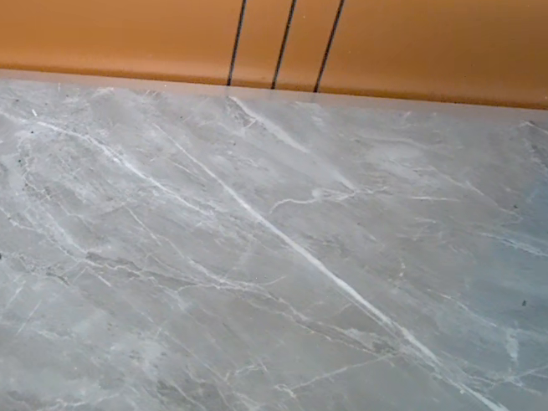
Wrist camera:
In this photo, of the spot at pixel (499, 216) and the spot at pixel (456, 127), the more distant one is the spot at pixel (456, 127).
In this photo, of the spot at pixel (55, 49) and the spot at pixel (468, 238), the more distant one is the spot at pixel (55, 49).
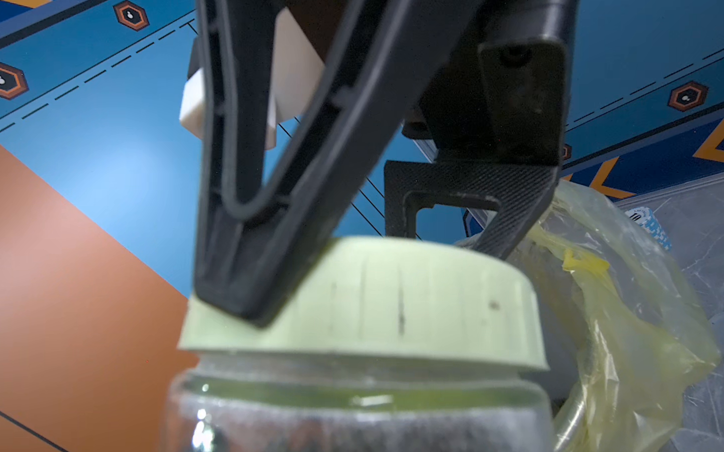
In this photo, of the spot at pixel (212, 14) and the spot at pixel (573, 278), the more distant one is the spot at pixel (573, 278).
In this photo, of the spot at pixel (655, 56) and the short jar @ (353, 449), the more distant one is the spot at pixel (655, 56).
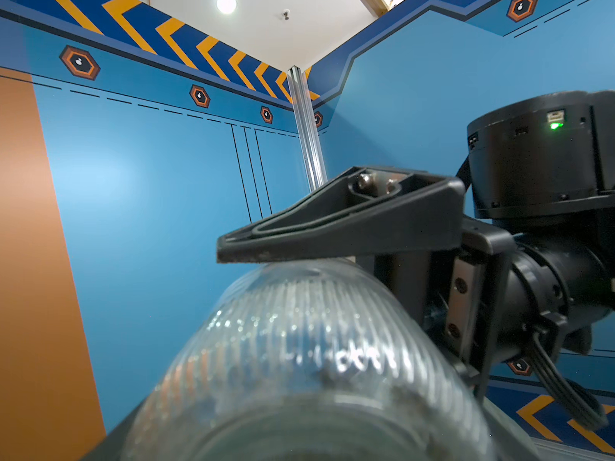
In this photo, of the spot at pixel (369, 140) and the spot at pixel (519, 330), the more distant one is the spot at pixel (369, 140).
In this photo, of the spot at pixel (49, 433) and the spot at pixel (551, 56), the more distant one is the spot at pixel (551, 56).
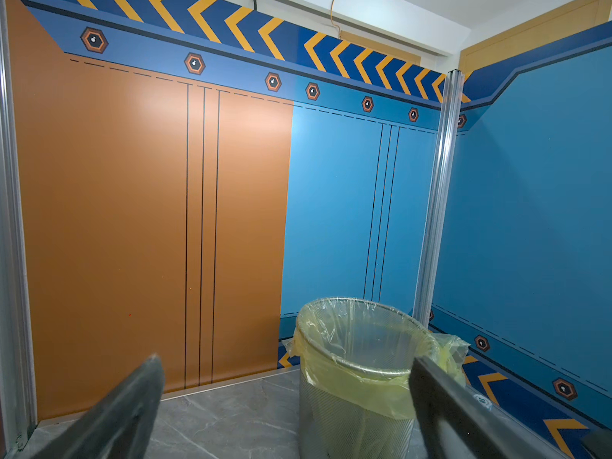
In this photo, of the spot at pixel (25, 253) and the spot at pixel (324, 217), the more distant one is the spot at pixel (324, 217).
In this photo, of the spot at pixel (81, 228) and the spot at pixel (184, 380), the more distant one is the spot at pixel (184, 380).
